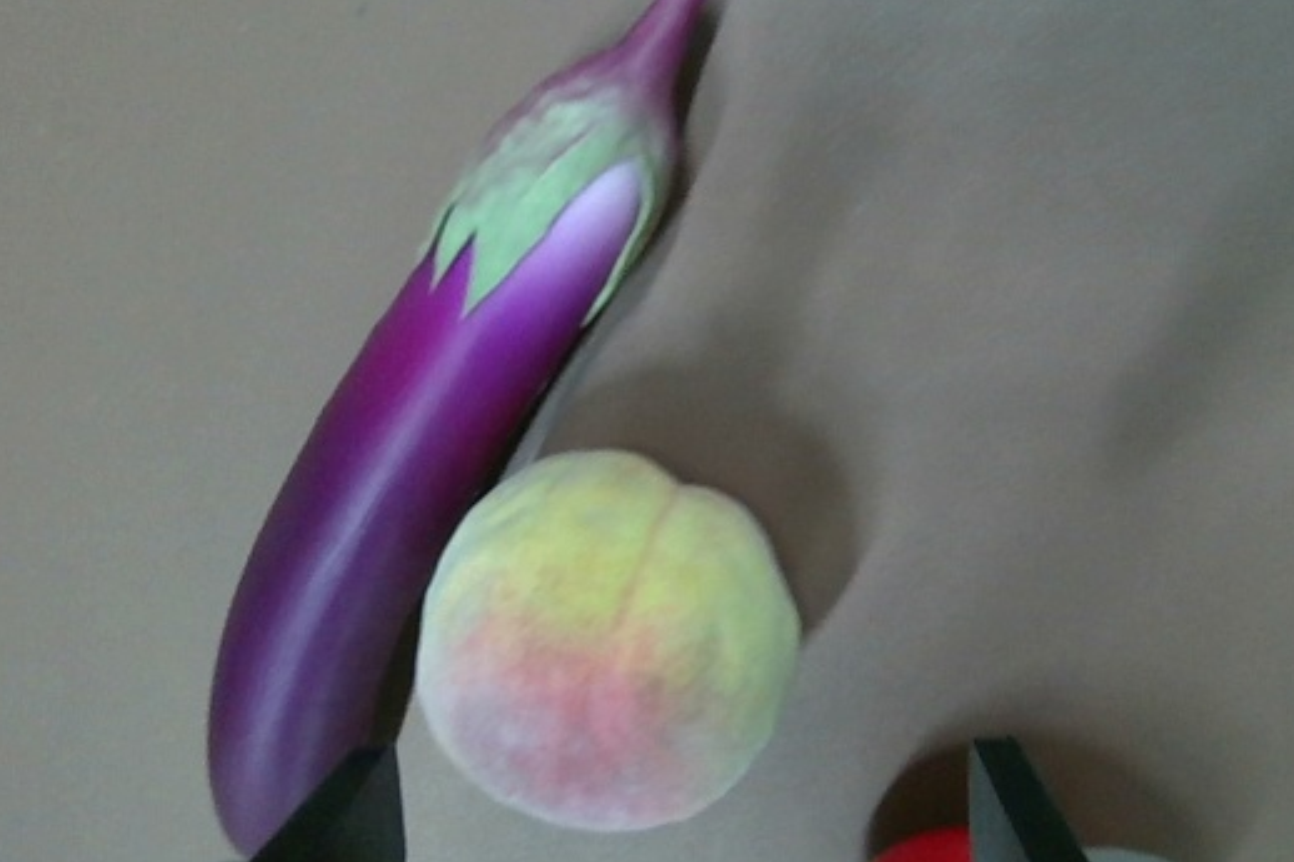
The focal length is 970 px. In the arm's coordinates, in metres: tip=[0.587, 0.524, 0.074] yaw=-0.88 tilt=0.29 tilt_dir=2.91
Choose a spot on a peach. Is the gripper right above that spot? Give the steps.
Peach: pixel (610, 628)
Spot straight below the gripper: (716, 701)
Offset right in the picture ≈ -0.019 m
Offset up in the picture ≈ 0.015 m
Picture right, in the arm's axes = (cos(yaw), sin(yaw)) = (cos(-0.88), sin(-0.88)) = (0.637, -0.771)
Picture up, in the arm's axes = (-sin(yaw), cos(yaw)) = (0.771, 0.637)
Move = offset right · picture right + offset up · picture up = -0.019 · (0.637, -0.771) + 0.015 · (0.771, 0.637) = (-0.001, 0.024) m
Goal = tip + move = (0.587, 0.524) + (-0.001, 0.024) = (0.586, 0.548) m
Distance to move = √((-0.001)² + 0.024²) = 0.024 m
Lined up (within 0.02 m)? 0.024 ≥ 0.02, so no
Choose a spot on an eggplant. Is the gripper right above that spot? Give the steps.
Eggplant: pixel (550, 218)
Spot straight below the gripper: (716, 701)
Offset right in the picture ≈ -0.037 m
Offset up in the picture ≈ 0.086 m
Picture right, in the arm's axes = (cos(yaw), sin(yaw)) = (cos(-0.88), sin(-0.88)) = (0.637, -0.771)
Picture up, in the arm's axes = (-sin(yaw), cos(yaw)) = (0.771, 0.637)
Move = offset right · picture right + offset up · picture up = -0.037 · (0.637, -0.771) + 0.086 · (0.771, 0.637) = (0.043, 0.083) m
Goal = tip + move = (0.587, 0.524) + (0.043, 0.083) = (0.630, 0.607) m
Distance to move = √(0.043² + 0.083²) = 0.093 m
Lined up (within 0.02 m)? 0.093 ≥ 0.02, so no
